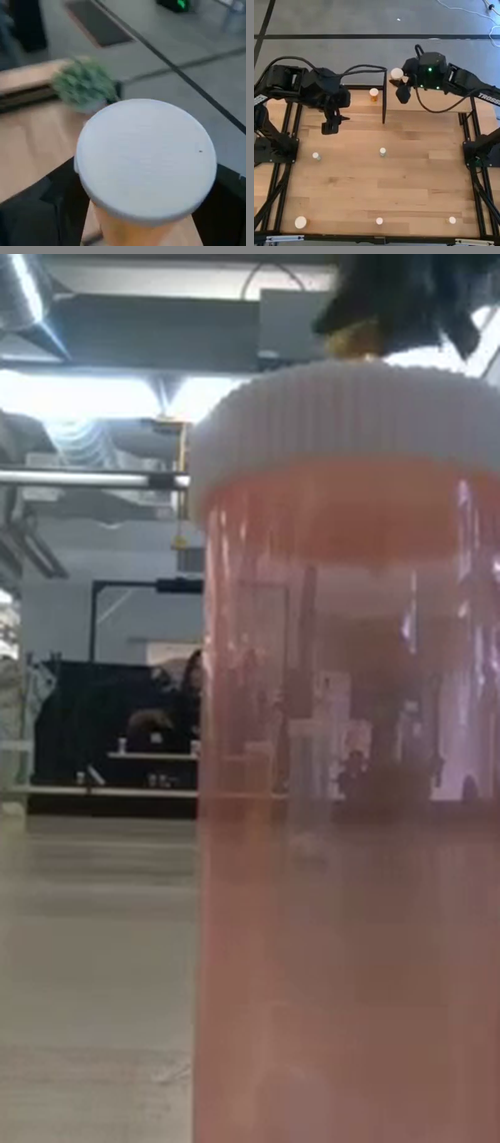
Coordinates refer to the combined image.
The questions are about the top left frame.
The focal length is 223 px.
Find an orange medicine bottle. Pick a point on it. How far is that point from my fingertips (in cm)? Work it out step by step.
Where the fingertips would meet: at (139, 160), depth ≈ 10.9 cm
Orange medicine bottle: at (143, 164), depth ≈ 7.6 cm
Ahead = object depth − fingertip depth = 7.6 − 10.9 = -3.3 cm
Right of the fingertips ≈ -0.2 cm
Down from the fingertips ≈ -0.4 cm
Distance = √(ahead² + right² + down²) = √((-3.3)² + (-0.2)² + (-0.4)²) = 3.3 cm
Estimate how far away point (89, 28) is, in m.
2.798
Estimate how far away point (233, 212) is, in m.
0.067
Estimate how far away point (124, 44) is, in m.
2.584
